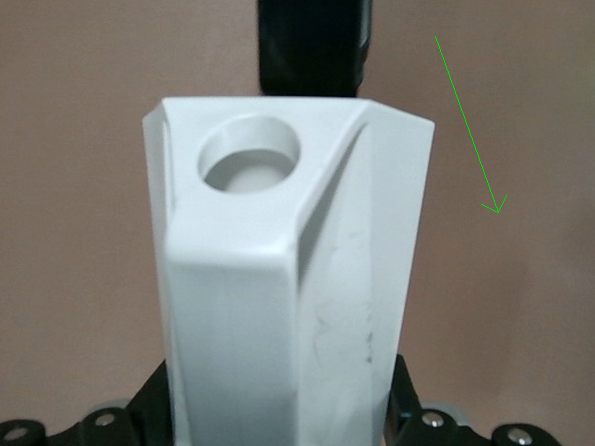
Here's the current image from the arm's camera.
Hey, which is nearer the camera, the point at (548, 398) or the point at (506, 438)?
The point at (506, 438) sits closer.
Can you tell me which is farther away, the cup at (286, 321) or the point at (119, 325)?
The point at (119, 325) sits farther back.
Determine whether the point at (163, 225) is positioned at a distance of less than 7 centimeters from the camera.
No.
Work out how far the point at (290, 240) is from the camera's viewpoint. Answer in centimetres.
Somewhere near 9.8 centimeters.
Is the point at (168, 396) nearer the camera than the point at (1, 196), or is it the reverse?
The point at (168, 396) is closer.
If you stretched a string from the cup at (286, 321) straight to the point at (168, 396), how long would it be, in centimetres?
5.5 centimeters or so.
